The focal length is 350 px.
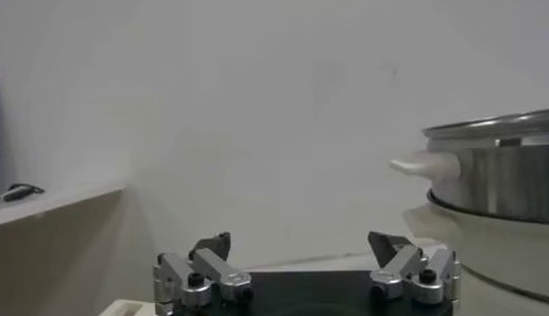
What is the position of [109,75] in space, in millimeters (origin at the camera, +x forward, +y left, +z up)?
(690, 324, 163)

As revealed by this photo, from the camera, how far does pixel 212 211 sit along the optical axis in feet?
2.256

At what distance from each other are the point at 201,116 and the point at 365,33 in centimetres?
34.1

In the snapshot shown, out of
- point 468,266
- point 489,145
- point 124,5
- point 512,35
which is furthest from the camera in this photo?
point 124,5

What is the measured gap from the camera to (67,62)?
27.55 inches

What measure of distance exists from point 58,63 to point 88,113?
4.59 inches

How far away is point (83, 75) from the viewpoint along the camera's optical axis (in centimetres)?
69.7

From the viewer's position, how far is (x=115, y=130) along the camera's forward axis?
27.49 inches

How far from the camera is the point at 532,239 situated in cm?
24.2

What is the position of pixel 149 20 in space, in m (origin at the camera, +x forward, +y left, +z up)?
(0.671, 0.240, 0.263)

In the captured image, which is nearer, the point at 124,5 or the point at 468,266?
the point at 468,266

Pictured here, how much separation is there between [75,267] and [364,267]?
59.2cm

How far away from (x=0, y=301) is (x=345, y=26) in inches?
36.29

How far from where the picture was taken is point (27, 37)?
707 millimetres

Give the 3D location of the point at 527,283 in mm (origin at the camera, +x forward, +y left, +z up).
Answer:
(253, -189, -93)

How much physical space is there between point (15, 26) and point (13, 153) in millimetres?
258

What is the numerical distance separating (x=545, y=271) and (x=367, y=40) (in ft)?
1.576

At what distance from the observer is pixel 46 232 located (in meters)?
0.739

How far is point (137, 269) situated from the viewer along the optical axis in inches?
28.39

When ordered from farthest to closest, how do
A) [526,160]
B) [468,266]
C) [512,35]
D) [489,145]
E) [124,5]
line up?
1. [124,5]
2. [512,35]
3. [468,266]
4. [489,145]
5. [526,160]

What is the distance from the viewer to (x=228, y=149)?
0.672 meters

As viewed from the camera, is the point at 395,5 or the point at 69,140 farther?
the point at 69,140

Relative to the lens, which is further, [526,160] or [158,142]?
[158,142]
